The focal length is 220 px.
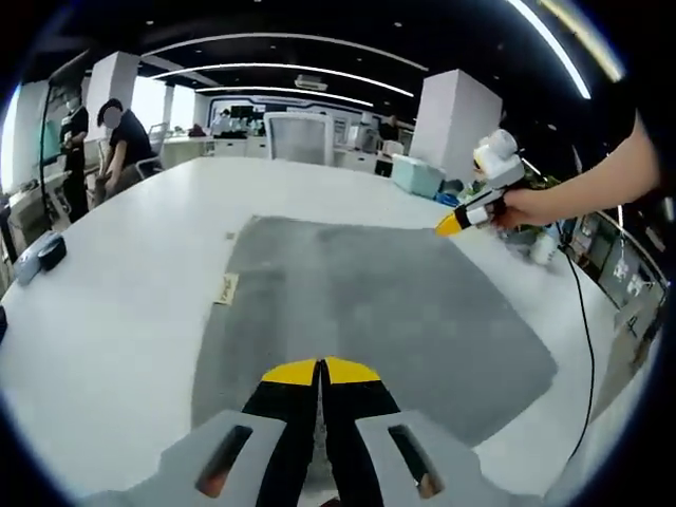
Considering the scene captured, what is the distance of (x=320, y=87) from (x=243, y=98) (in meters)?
2.286

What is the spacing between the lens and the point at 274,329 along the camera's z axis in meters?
0.166

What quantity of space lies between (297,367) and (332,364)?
1.6cm

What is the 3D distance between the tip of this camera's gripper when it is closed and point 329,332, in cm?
4.9

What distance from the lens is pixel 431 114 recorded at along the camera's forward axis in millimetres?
2962

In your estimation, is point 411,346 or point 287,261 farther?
point 287,261

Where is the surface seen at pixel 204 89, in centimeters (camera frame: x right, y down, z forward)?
(-370.8, -498.6, 447.3)

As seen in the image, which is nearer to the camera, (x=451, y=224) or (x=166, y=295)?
(x=166, y=295)

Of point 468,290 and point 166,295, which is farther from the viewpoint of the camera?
point 468,290

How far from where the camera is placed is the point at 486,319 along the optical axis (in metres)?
0.211

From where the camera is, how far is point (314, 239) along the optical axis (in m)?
0.311

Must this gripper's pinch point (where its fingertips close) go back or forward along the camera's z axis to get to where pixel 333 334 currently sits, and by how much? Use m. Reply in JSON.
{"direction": "forward", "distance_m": 0.047}

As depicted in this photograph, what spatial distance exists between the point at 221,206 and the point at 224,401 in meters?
0.342

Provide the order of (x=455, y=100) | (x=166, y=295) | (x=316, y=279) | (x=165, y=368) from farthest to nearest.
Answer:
(x=455, y=100) > (x=316, y=279) > (x=166, y=295) > (x=165, y=368)

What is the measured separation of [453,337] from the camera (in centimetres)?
18.3

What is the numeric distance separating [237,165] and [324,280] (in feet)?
2.283

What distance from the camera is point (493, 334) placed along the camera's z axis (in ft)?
0.622

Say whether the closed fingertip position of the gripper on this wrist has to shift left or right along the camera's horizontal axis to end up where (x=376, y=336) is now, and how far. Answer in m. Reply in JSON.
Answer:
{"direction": "right", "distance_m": 0.042}

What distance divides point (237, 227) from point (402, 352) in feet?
0.879

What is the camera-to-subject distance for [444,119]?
2.657m

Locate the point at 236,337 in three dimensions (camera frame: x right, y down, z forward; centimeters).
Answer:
(-7.0, 6.1, 15.2)

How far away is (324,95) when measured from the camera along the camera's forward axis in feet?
17.118

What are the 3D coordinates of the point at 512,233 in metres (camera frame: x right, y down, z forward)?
(0.545, -0.067, 0.493)

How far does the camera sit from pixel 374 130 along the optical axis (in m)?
3.179

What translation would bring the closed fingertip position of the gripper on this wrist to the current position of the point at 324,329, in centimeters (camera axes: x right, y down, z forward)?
(-0.1, 0.8, 5.0)

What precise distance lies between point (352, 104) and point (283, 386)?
22.872 ft

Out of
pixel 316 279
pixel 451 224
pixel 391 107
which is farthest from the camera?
pixel 391 107
